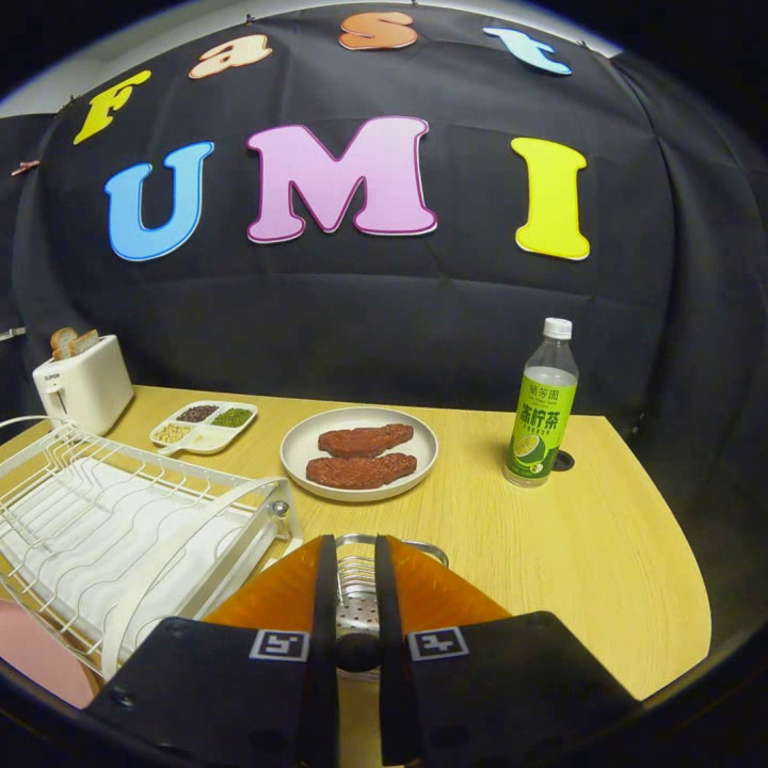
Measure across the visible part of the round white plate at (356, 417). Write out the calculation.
Physical span ≈ 19.6 cm
Edges: (281, 454), (436, 454)
Span in the image = 436 − 281 = 155 px
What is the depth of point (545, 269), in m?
0.532
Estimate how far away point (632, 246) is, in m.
0.479
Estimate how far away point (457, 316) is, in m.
0.591
